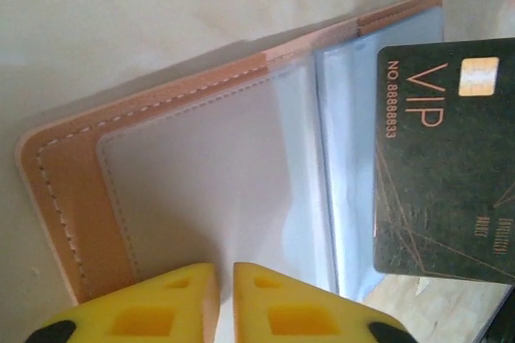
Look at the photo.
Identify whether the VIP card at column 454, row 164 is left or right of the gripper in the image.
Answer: Right
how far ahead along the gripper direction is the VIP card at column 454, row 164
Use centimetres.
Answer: 3.7 centimetres
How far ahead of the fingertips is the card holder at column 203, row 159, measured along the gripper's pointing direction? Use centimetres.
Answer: 1.2 centimetres
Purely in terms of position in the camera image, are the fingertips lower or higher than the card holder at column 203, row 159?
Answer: Lower
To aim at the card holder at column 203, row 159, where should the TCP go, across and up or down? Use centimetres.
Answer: 0.4 centimetres to the left, then 2.7 centimetres up
